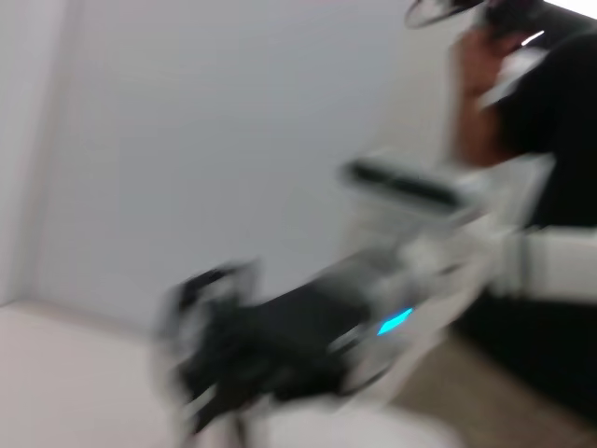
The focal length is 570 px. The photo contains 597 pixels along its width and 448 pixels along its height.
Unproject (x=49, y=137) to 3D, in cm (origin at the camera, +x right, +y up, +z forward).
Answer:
(-27.5, 10.2, 65.0)

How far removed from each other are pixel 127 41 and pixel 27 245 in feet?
0.88

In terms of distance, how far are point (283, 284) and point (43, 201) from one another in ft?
1.02

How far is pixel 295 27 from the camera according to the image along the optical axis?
676 millimetres

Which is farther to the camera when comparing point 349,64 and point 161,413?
point 349,64

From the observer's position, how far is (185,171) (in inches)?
28.07

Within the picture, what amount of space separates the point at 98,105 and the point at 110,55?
6.2cm

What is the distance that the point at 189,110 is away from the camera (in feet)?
2.29

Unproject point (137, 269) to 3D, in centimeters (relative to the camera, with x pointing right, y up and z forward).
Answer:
(-19.8, -5.4, 72.7)

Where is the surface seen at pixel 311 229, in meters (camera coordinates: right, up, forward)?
(0.024, -0.002, 0.724)

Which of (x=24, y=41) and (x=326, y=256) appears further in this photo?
(x=326, y=256)

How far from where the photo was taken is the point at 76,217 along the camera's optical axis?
713 millimetres

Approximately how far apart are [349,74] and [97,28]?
0.30 meters

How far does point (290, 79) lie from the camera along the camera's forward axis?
2.253 feet

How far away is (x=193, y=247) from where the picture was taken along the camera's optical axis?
2.382 feet

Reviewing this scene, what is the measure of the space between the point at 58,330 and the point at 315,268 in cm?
31.1

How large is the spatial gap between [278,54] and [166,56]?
0.13 m

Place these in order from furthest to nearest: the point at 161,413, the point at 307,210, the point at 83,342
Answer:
the point at 307,210
the point at 83,342
the point at 161,413

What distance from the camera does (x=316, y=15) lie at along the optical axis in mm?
673

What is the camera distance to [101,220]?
0.72 meters

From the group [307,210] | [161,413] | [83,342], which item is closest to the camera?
[161,413]

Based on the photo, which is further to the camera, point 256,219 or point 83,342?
point 256,219

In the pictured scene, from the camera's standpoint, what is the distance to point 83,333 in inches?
25.54
